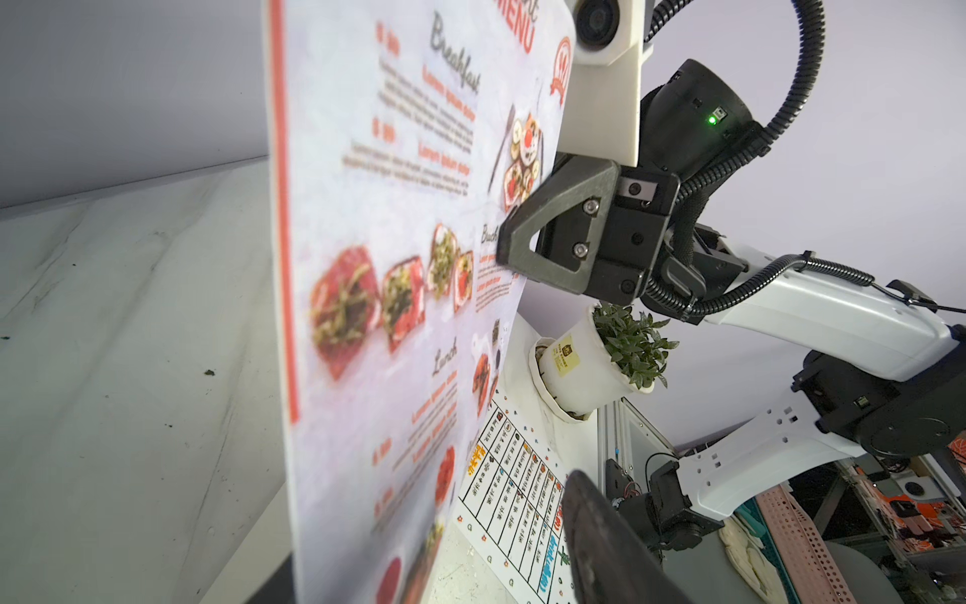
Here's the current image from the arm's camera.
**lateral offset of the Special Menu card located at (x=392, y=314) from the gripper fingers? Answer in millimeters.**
Roughly 16 mm to the left for the Special Menu card located at (x=392, y=314).

